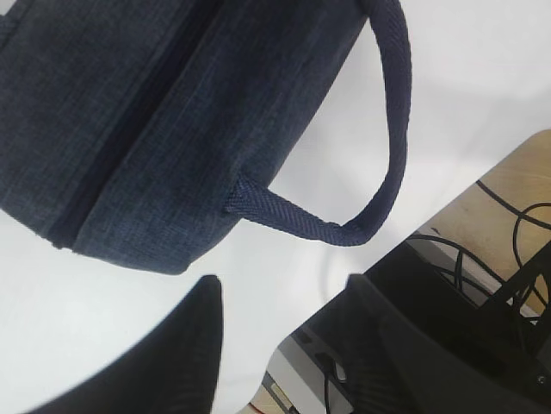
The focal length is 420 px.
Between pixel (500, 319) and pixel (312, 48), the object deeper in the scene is pixel (500, 319).
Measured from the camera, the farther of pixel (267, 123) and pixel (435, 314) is pixel (435, 314).
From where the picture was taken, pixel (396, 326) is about 8.9 cm away.
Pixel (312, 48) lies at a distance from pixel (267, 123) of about 3.8 cm.
